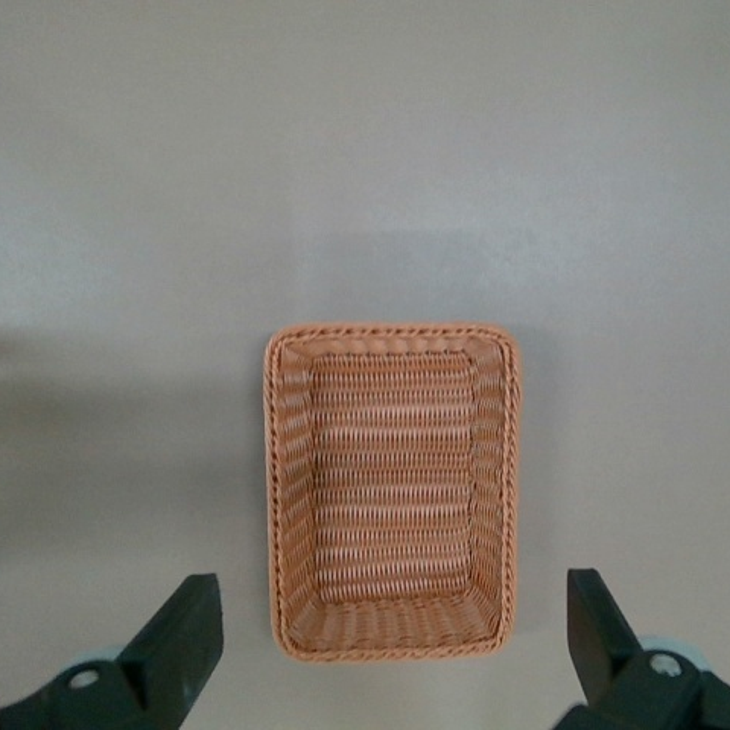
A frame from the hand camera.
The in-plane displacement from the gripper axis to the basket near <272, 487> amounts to 14.1 cm left and 10.3 cm down.
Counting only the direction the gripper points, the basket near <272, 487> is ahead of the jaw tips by 39.7 cm.
